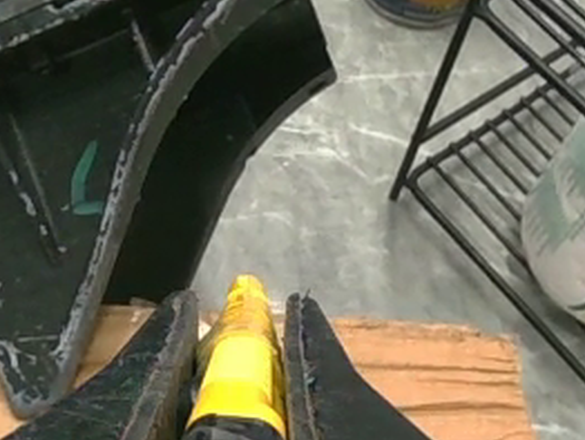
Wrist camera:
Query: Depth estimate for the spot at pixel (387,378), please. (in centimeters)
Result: It's about 22.0cm away.
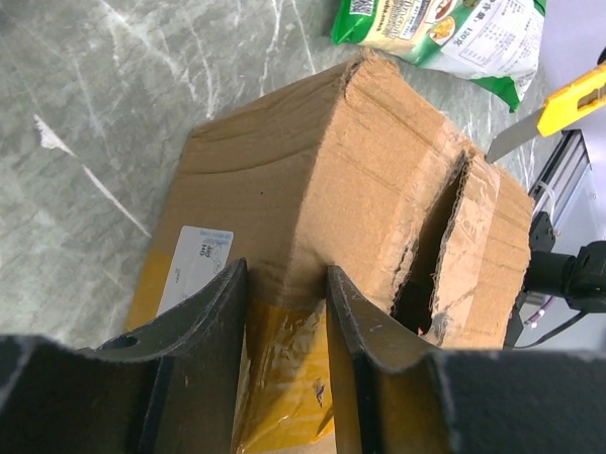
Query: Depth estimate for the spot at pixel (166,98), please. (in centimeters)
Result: It's about 27.5cm away.
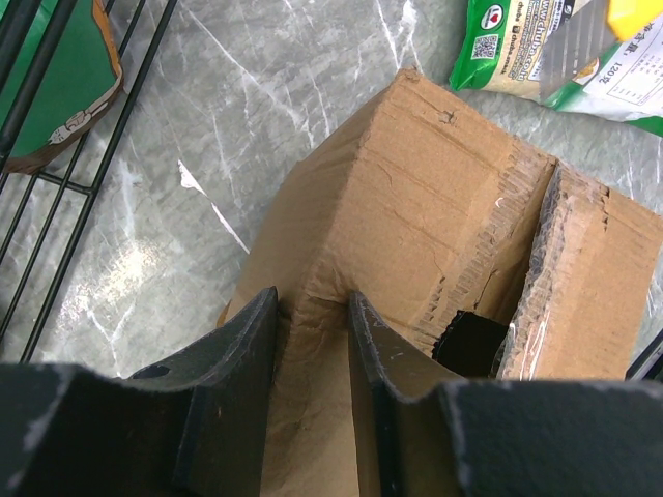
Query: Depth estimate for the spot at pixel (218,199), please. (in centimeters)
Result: It's about 29.5cm away.
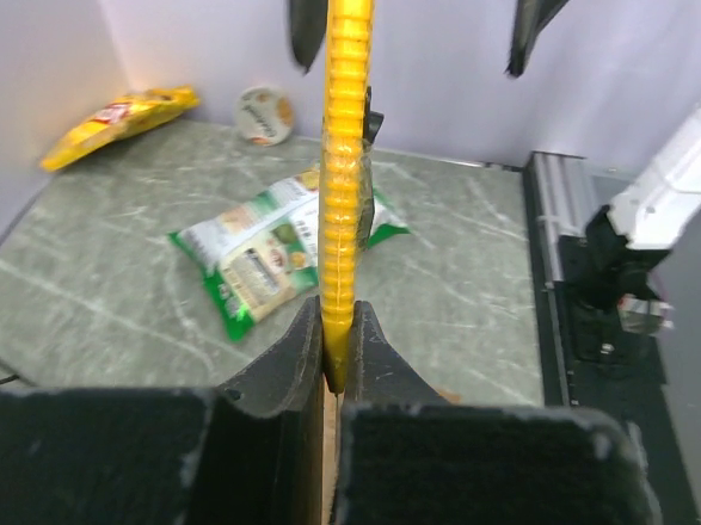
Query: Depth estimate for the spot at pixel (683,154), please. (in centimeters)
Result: It's about 41.8cm away.
